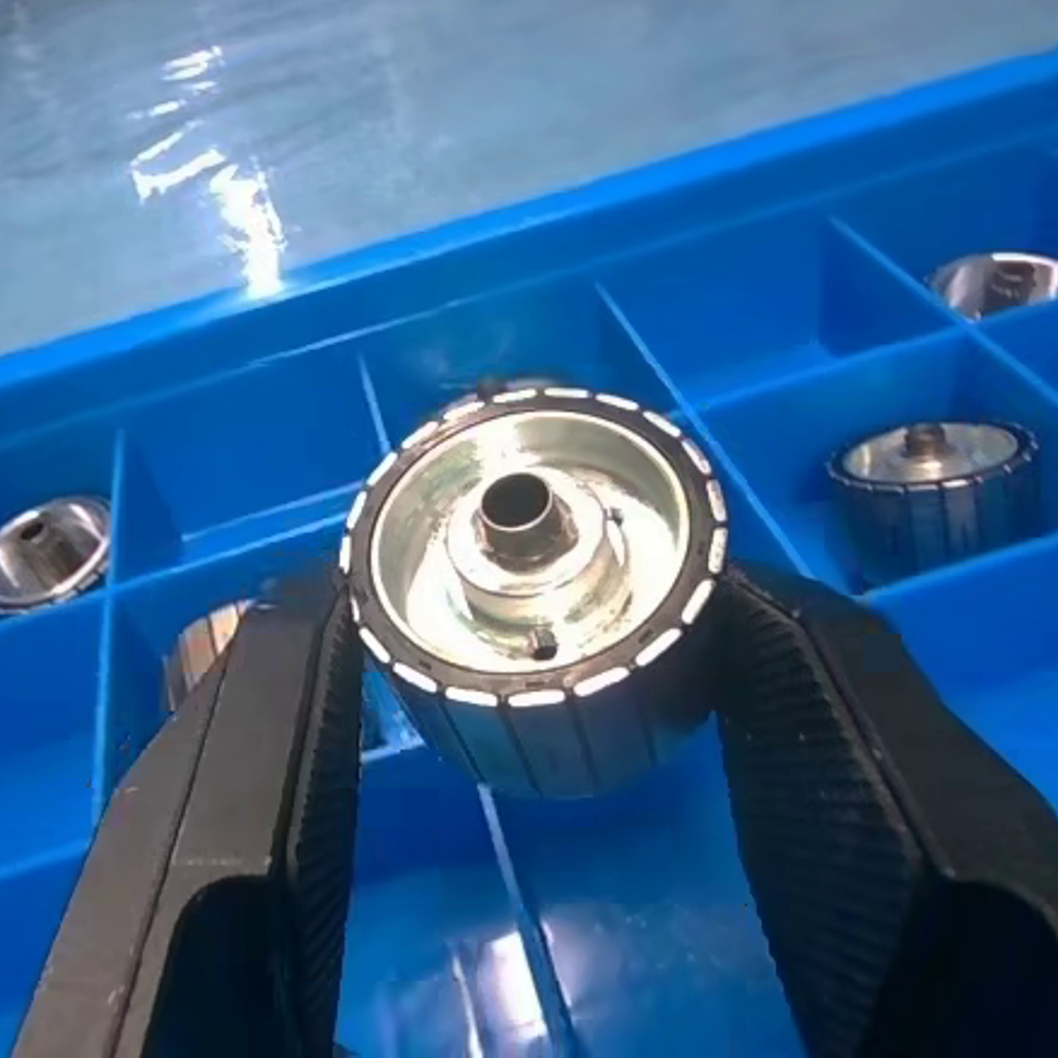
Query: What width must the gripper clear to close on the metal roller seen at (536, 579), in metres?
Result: 0.034m.
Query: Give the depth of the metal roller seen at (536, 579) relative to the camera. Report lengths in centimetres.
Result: 8.6cm.
